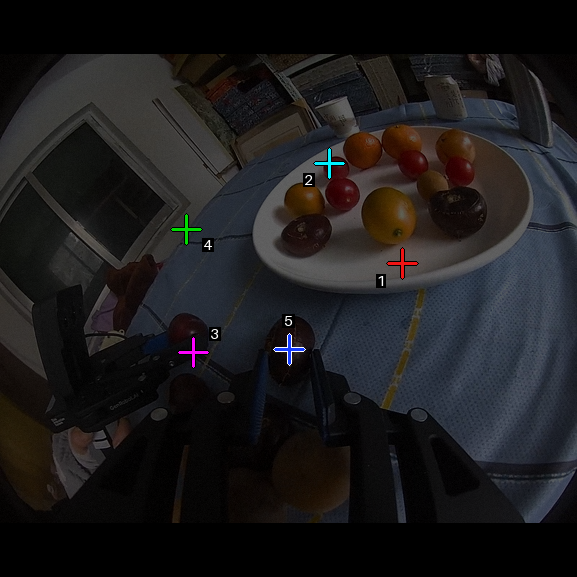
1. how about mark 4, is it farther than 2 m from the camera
No
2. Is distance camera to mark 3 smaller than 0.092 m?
No
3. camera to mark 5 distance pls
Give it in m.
0.118
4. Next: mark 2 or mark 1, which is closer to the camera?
mark 1
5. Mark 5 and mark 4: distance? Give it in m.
1.384
